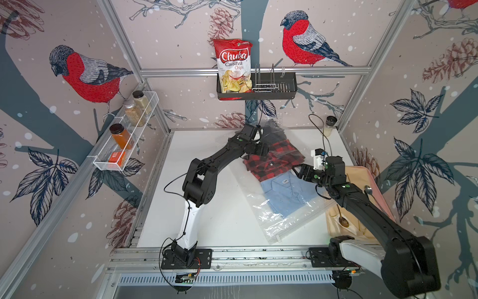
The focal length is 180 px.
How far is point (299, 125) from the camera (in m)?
1.267
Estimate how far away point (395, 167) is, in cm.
82.7
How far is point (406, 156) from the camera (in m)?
0.771
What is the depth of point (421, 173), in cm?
70.9
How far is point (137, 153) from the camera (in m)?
0.967
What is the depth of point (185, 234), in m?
0.620
